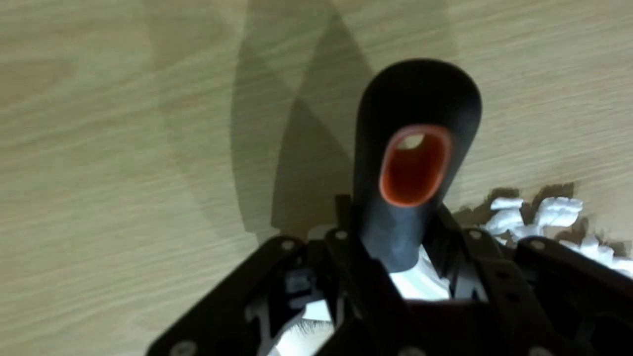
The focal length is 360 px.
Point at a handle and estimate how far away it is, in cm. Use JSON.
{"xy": [421, 100], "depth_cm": 9.9}
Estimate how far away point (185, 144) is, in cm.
27.2
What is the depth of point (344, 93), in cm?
26.0
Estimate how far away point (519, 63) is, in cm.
25.5
